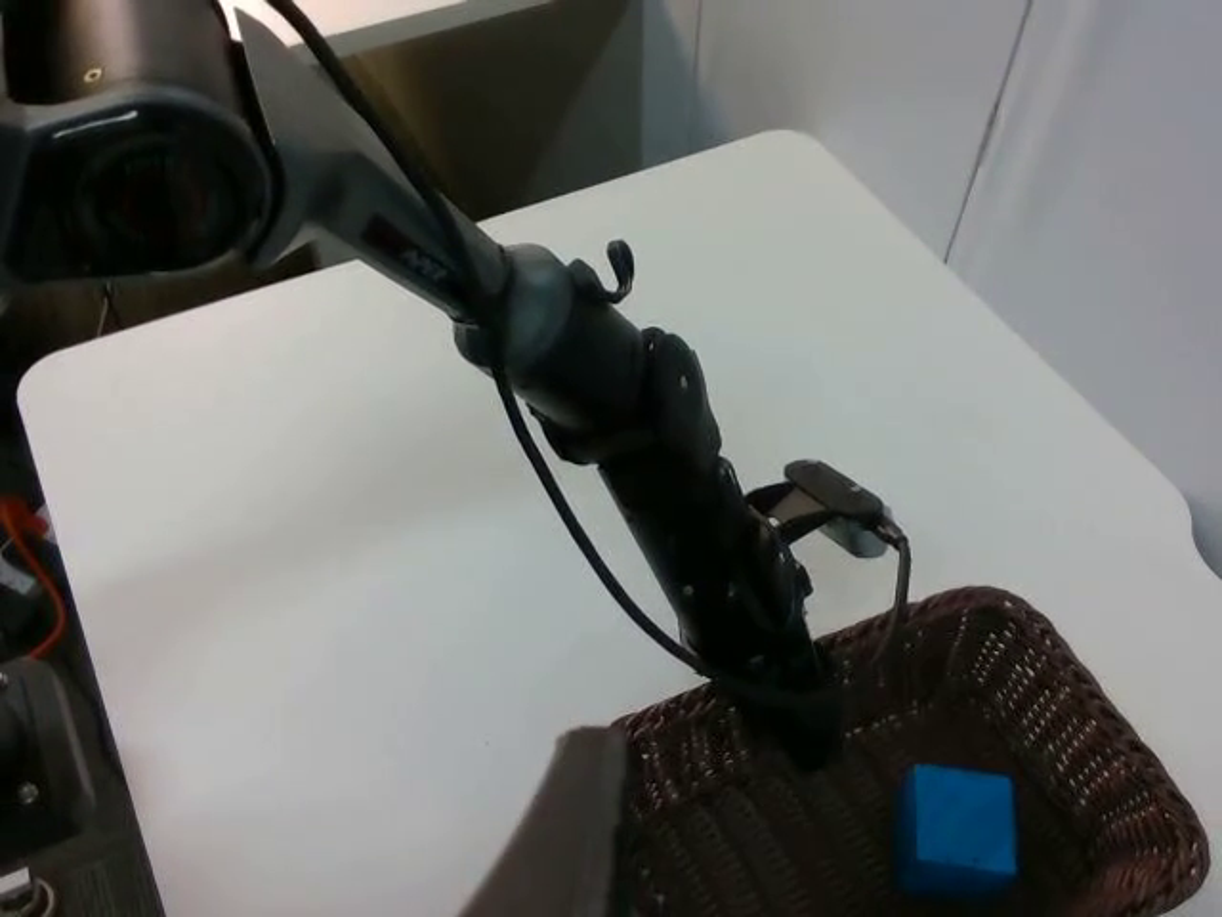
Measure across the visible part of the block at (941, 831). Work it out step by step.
True size ≈ 6.0 cm
Opposite edges: (896, 828), (1015, 838)
Size in the image = √((1015 − 896)² + (838 − 828)²) = 119 px
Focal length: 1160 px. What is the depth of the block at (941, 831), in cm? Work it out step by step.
Distance from the camera = focal length × true size ÷ size in the image = 1160 × 6.0 ÷ 119 = 58.5 cm
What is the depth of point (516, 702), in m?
0.704
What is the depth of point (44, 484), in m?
0.792
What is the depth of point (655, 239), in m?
0.975
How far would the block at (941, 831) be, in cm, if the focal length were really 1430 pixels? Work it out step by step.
Distance from the camera = focal length × true size ÷ size in the image = 1430 × 6.0 ÷ 119 = 72.1 cm
